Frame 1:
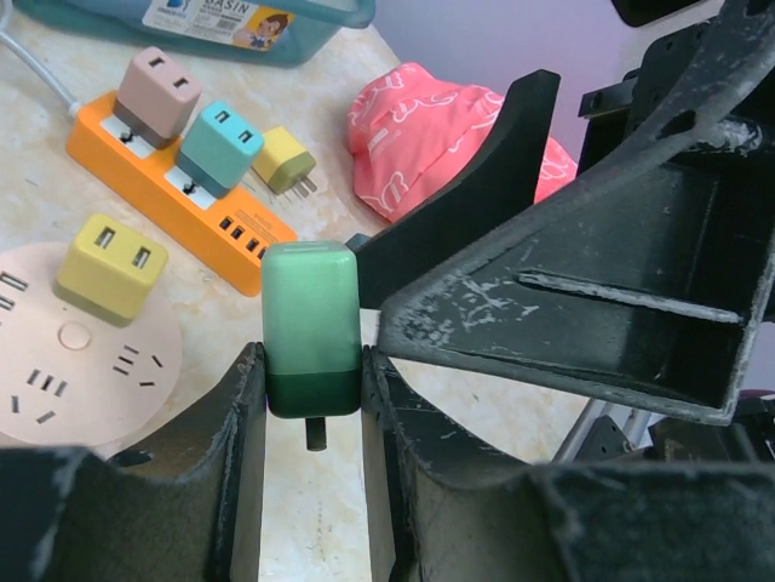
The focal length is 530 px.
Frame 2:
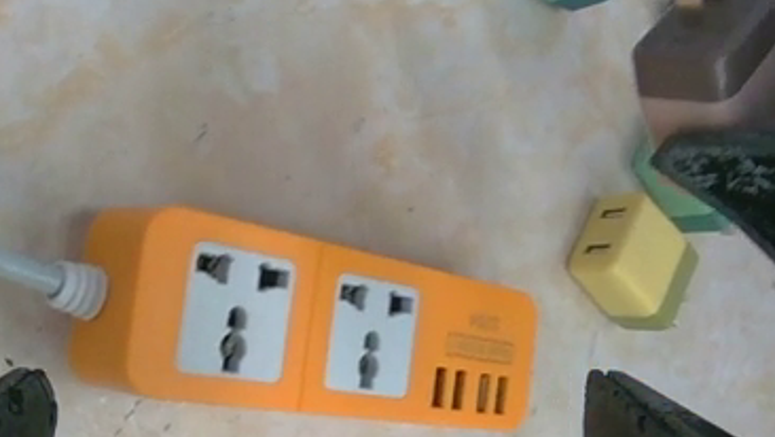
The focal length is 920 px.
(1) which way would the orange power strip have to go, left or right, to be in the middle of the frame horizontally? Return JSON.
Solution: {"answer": "right"}
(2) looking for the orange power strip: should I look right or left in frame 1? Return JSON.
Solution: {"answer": "left"}
